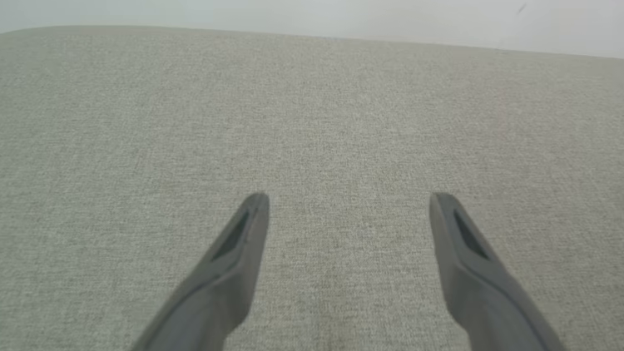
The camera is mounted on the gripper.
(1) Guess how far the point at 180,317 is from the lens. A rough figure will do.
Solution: approximately 7 centimeters
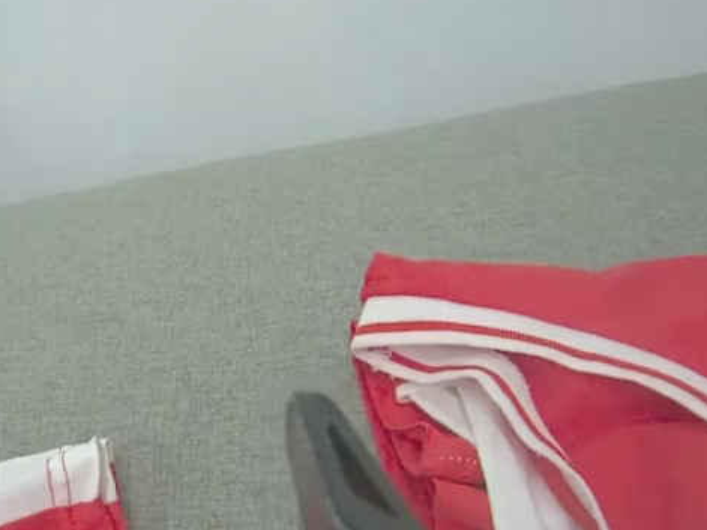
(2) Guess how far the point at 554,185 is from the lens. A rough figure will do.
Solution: approximately 37 centimeters
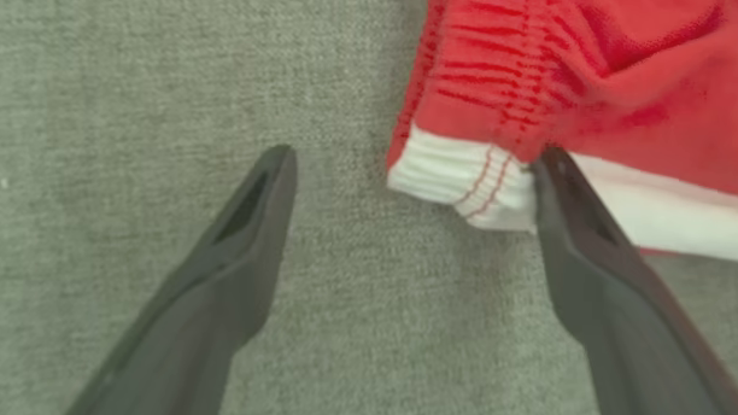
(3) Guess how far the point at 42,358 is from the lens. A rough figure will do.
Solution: approximately 10 centimeters
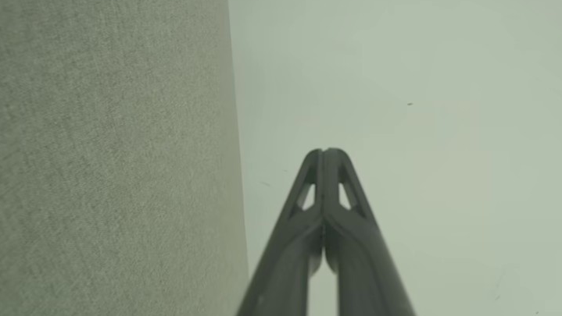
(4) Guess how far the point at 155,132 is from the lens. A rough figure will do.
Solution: approximately 22 centimeters
